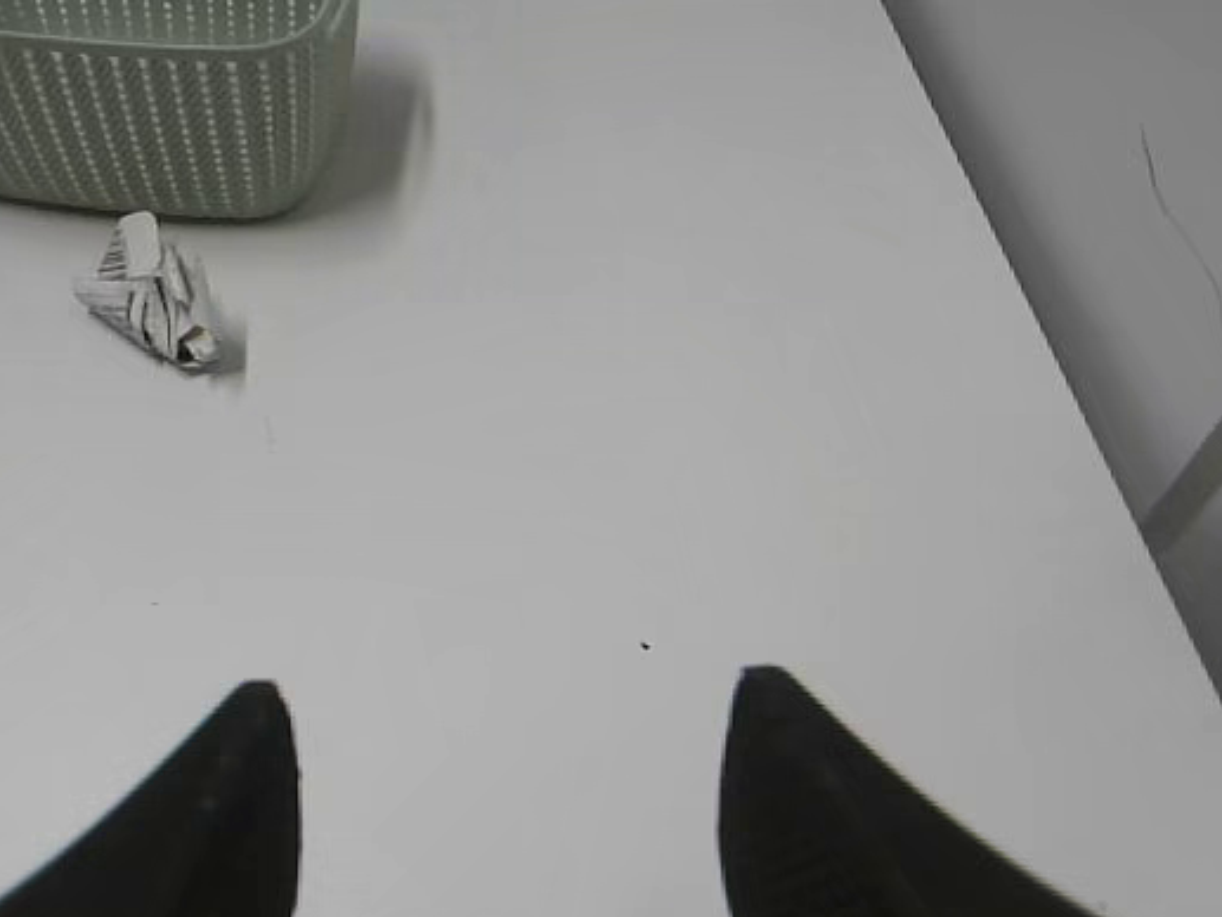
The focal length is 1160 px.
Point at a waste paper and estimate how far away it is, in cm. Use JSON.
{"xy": [150, 294], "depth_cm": 45.8}
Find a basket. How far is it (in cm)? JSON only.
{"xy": [124, 107], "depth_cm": 45.0}
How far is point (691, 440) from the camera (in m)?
0.44
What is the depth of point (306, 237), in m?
0.50
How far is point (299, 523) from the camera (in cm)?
40.7
